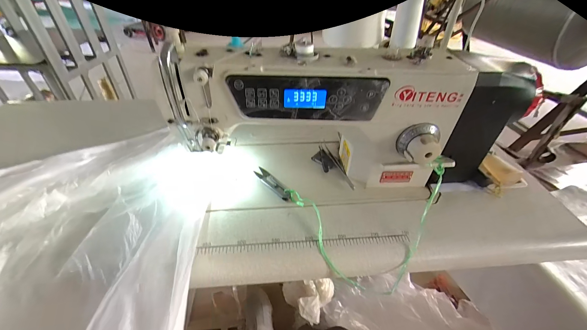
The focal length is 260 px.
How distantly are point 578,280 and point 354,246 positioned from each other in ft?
1.55

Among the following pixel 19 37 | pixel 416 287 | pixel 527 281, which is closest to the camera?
pixel 527 281

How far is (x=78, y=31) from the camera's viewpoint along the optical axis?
144.5 cm

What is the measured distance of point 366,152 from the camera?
0.42 m

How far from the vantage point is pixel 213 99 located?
13.82 inches

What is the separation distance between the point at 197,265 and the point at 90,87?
1.65 m

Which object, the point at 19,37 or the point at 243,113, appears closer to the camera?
the point at 243,113

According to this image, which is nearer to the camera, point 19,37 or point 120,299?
point 120,299

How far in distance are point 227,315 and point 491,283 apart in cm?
78.2

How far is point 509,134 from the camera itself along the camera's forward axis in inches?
49.14

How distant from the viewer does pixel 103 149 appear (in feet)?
1.68

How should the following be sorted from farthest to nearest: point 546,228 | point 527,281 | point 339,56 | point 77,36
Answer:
1. point 77,36
2. point 527,281
3. point 546,228
4. point 339,56

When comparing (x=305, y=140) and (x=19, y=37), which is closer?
(x=305, y=140)

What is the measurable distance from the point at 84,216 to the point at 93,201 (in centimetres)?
3.6

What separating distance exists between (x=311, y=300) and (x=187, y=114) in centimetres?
39.5

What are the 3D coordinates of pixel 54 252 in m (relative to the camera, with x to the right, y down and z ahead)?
(-0.324, 0.119, 0.355)

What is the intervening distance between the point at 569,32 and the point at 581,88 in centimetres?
43.6

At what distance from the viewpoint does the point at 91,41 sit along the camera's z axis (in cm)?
151.5

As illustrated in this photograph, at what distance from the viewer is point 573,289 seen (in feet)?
1.59

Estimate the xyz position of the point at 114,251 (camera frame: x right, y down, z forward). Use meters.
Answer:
(-0.243, 0.118, 0.357)

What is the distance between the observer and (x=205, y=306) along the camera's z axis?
0.92m

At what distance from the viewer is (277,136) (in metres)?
0.58

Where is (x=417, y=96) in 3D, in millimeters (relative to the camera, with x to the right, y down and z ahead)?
(170, -94, 361)
